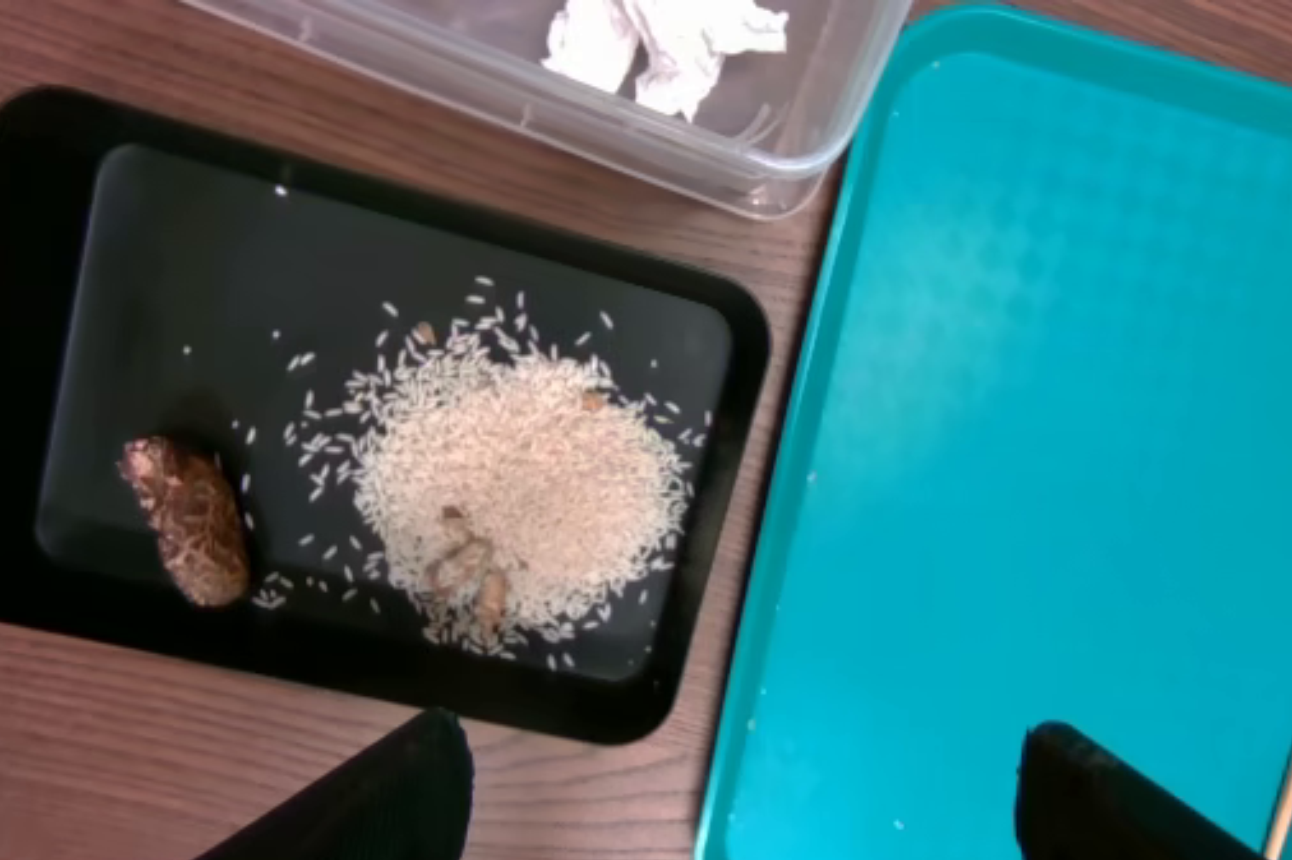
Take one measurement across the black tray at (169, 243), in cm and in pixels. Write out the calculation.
Actual size ~ 19.8 cm
Edges: (260, 671), (393, 186)
Size in pixels = sqrt((393 - 260)**2 + (671 - 186)**2) = 503 px
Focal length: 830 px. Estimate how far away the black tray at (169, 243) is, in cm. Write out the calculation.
Depth = focal length * actual size / size in pixels = 830 * 19.8 / 503 = 32.7 cm
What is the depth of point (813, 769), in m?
0.377
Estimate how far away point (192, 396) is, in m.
0.321
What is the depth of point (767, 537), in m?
0.352
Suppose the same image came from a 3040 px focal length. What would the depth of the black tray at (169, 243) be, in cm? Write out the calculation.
Depth = focal length * actual size / size in pixels = 3040 * 19.8 / 503 = 119.7 cm
